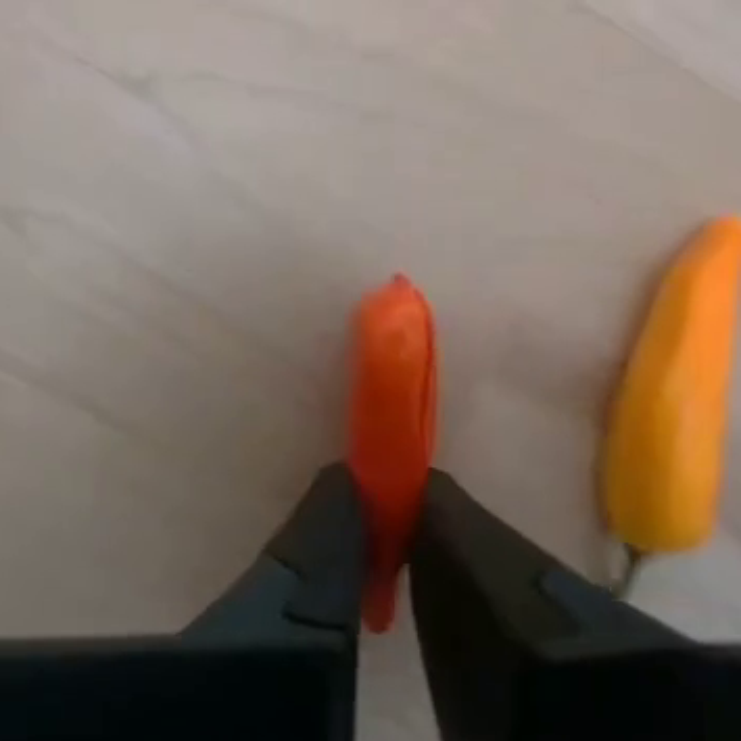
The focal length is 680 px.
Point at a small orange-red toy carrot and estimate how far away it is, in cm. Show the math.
Pixel: (395, 387)
Endpoints: (382, 631), (398, 277)
Size in the image = √((398 - 382)² + (631 - 277)²) = 354 px
Actual size ≈ 5.2 cm
Depth = focal length × actual size / size in the image = 680 × 5.2 / 354 = 10.0 cm
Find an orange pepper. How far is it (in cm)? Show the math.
Pixel: (668, 410)
Endpoints: (652, 551), (688, 240)
Size in the image = √((688 - 652)² + (551 - 240)²) = 313 px
Actual size ≈ 4.7 cm
Depth = focal length × actual size / size in the image = 680 × 4.7 / 313 = 10.2 cm
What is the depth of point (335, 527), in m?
0.082
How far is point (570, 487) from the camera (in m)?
0.107
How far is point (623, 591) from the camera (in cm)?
10.9
